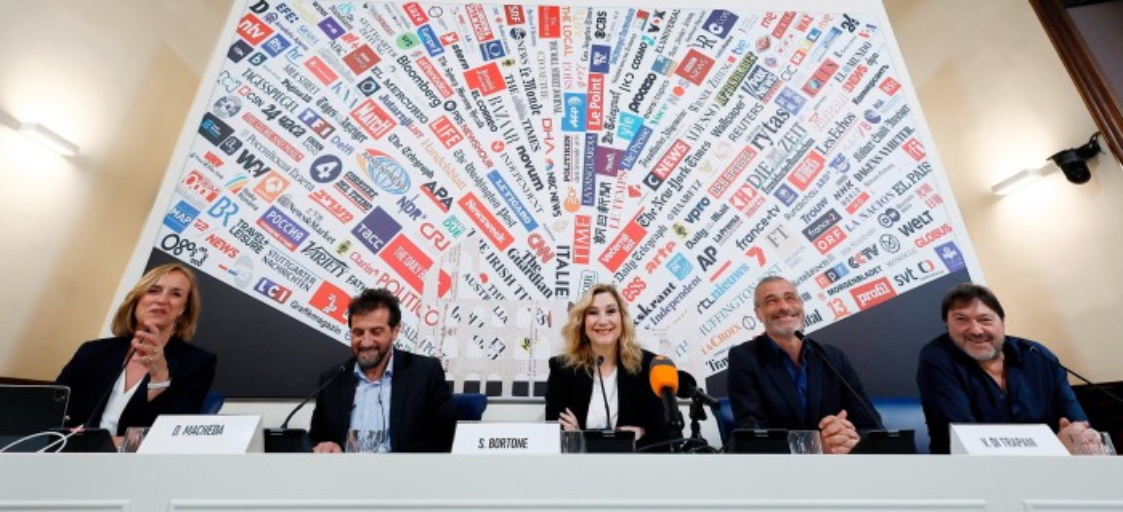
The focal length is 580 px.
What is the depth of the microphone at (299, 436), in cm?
106.2
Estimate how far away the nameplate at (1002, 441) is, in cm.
102.6
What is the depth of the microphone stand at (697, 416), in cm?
129.1
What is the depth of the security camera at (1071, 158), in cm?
253.9
